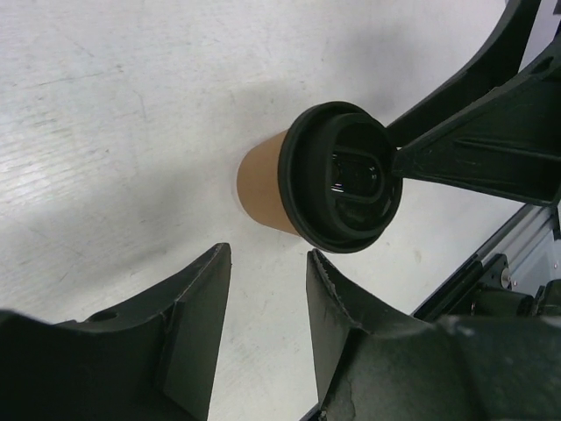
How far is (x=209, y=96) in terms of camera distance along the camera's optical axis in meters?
0.252

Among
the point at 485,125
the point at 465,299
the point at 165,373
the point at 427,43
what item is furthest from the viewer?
the point at 465,299

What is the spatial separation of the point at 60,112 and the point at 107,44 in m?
0.053

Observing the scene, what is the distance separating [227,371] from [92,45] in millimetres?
244

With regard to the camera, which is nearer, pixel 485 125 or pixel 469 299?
pixel 485 125

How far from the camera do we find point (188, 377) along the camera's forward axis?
0.089 metres

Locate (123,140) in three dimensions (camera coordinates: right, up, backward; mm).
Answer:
(-100, 47, -220)

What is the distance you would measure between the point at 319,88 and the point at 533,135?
0.182m

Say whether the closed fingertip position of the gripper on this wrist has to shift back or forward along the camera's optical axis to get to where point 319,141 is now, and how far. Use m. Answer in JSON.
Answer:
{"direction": "forward", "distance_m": 0.032}

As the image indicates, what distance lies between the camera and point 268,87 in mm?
280

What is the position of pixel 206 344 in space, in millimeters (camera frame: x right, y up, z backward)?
(-23, -41, -108)

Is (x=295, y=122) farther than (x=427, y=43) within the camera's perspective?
No

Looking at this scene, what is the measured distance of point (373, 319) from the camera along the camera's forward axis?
2.92 inches

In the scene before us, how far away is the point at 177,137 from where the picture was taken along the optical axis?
240mm

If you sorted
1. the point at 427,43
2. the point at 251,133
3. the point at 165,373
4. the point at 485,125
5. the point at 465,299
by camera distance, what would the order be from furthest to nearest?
the point at 465,299 → the point at 427,43 → the point at 251,133 → the point at 485,125 → the point at 165,373

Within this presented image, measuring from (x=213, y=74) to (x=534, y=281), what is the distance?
62.8cm

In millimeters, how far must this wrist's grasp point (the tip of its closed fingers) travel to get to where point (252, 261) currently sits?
129

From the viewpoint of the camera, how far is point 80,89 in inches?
8.11

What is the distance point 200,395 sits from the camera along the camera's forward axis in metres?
0.102

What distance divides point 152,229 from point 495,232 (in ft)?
1.613

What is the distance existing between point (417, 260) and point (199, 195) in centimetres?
27.2

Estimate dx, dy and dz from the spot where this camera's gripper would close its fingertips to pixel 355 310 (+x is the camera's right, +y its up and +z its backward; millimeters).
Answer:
(23, -6, 68)

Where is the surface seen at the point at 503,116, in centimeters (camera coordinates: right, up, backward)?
(11.4, 5.0, -17.3)

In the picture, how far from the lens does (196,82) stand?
0.246m

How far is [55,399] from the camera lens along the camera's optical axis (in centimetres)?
4.2

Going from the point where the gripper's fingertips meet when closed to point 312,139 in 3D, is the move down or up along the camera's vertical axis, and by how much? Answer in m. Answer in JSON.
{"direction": "up", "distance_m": 0.058}

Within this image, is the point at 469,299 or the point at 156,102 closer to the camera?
the point at 156,102
